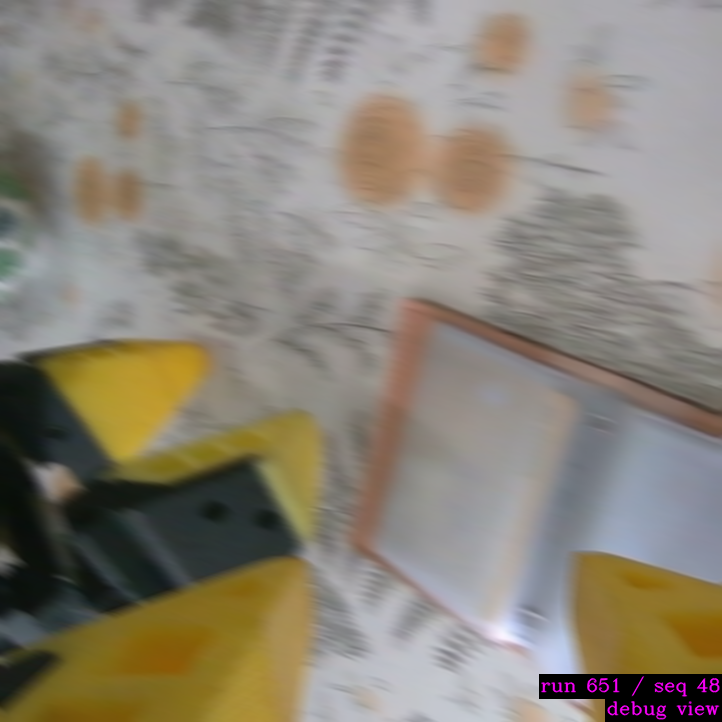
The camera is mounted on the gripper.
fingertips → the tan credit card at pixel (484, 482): 115 mm
